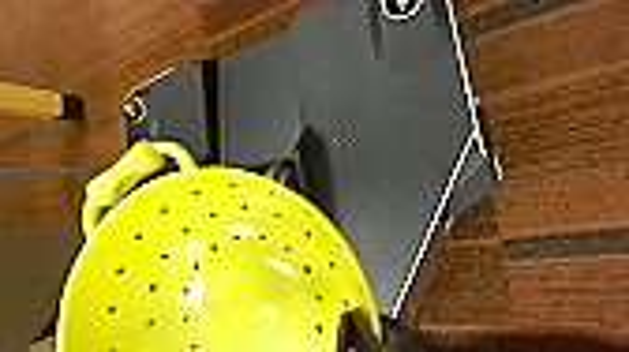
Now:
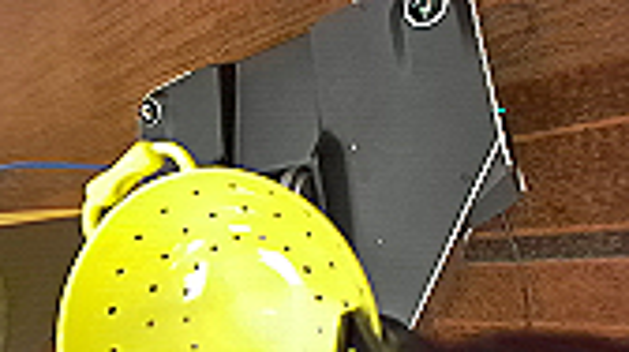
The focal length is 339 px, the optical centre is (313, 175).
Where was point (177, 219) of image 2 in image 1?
moved
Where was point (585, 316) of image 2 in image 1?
[541, 206]
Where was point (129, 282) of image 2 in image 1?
moved
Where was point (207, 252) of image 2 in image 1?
moved
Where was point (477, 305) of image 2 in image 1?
hidden
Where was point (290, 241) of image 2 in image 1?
moved
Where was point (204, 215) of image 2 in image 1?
moved
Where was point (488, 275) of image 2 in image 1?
hidden
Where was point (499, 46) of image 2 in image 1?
out of view
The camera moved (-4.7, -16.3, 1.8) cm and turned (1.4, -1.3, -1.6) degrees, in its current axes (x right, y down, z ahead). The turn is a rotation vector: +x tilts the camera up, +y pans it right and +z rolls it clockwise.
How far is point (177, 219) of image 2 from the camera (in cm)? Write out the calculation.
In image 1: it moved, so can't triangulate
Estimated depth ≈ 14.0 cm
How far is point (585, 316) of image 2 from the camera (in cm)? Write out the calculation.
In image 1: (541, 206)
Lens distortion: small
Without the rotation = (541, 206) rotated by (-1.4, 1.3, 1.6) degrees = (552, 222)
Shift in y = 222 - 316 = -94 px
Pixels from centre = 222 - 175 = 47 px
Depth = (focal length * move down - pixels from centre * move ahead) / shift = (339 * (-16.3) - 47 * 1.8) / (-94) = (-5525.7 - 84.6) / (-94) = -5610.3 / (-94) = 59.7 cm
